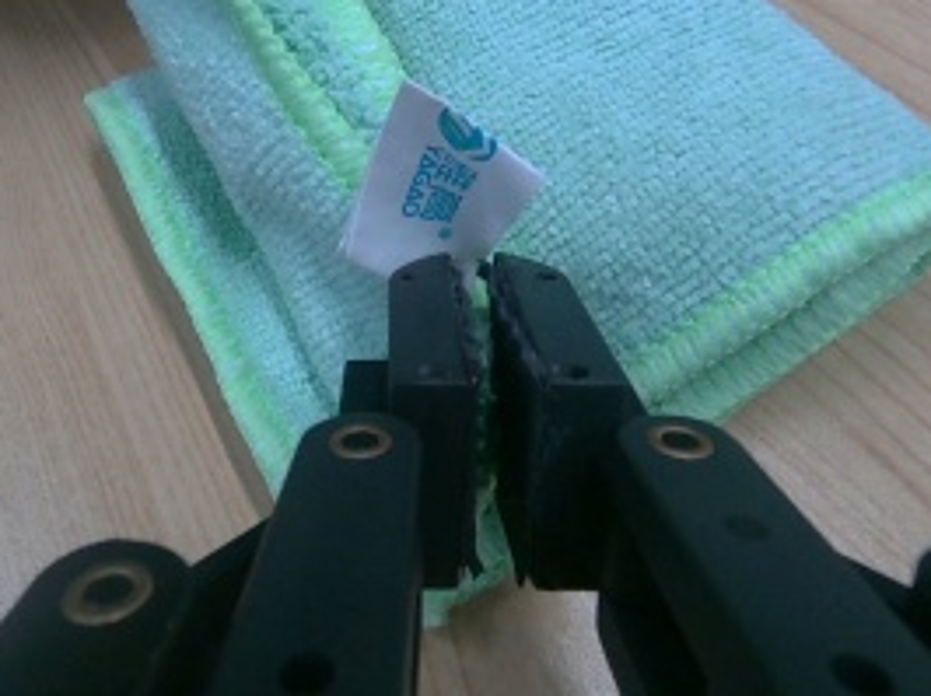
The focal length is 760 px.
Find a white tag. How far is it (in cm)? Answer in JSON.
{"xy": [449, 180], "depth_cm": 8.9}
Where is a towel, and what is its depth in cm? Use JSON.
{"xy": [757, 197], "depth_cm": 10.6}
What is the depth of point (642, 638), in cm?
6.5
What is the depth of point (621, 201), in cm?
9.8
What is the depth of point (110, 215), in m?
0.16
